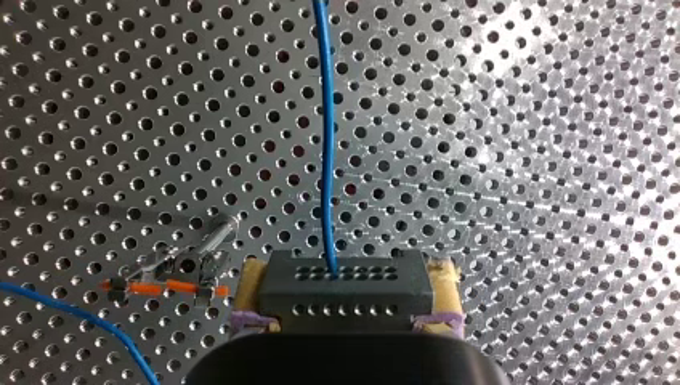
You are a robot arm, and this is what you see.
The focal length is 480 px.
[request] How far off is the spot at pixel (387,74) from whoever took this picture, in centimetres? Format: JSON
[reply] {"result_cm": 32.8}
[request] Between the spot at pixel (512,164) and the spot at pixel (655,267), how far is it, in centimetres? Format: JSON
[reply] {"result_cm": 13.9}
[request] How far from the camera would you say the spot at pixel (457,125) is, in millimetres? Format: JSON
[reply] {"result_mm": 336}
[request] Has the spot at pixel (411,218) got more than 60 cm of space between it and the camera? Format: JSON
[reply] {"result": false}
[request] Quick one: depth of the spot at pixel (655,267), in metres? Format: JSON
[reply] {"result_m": 0.363}
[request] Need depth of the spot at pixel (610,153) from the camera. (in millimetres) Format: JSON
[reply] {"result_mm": 351}
